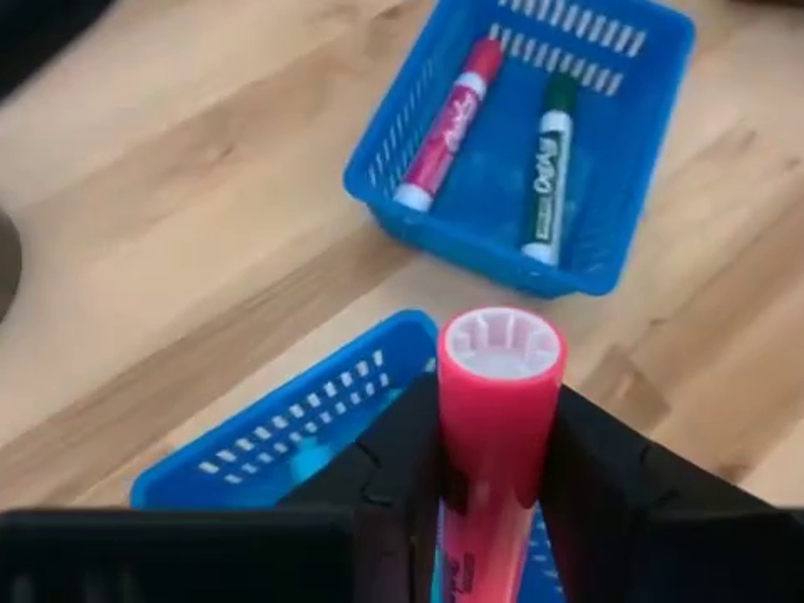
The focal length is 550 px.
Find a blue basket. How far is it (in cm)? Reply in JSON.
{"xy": [612, 41], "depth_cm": 27.3}
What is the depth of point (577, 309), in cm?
26.2
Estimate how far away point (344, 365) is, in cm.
19.0
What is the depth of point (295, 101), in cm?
28.3
